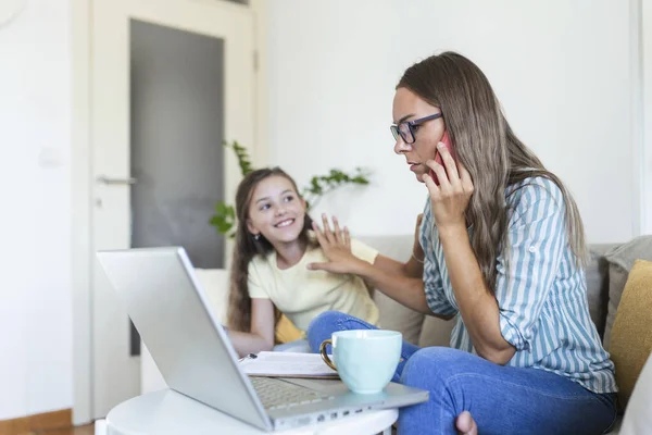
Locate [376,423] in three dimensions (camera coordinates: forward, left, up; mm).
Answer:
(836, -62, -255)

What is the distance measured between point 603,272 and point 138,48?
2.35m

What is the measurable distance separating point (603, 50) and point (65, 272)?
2.23 metres

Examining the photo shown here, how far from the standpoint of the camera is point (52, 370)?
2834 millimetres

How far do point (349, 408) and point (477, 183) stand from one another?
553 millimetres

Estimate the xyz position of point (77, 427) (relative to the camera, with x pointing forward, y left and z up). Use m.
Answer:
(2.87, 1.05, -0.89)

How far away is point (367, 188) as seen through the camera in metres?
2.79

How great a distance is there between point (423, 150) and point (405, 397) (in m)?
0.53

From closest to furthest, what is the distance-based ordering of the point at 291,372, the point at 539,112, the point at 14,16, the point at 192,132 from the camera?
1. the point at 291,372
2. the point at 539,112
3. the point at 14,16
4. the point at 192,132

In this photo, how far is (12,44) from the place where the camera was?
8.99ft

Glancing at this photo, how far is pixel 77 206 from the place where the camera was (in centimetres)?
291

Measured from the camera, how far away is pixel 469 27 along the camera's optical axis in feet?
7.64

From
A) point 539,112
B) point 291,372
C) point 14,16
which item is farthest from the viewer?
point 14,16

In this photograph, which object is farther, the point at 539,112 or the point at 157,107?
the point at 157,107

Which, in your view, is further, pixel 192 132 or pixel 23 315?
pixel 192 132

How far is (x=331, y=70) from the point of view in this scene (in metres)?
3.02

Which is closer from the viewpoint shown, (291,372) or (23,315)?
(291,372)

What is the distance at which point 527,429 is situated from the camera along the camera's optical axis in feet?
3.48

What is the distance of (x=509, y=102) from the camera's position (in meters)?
2.20

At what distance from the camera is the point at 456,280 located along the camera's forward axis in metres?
1.11

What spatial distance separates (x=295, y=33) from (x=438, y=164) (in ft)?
7.48

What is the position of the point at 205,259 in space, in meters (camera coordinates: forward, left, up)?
(3.36, 0.60, -0.21)

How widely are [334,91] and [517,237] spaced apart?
1978mm
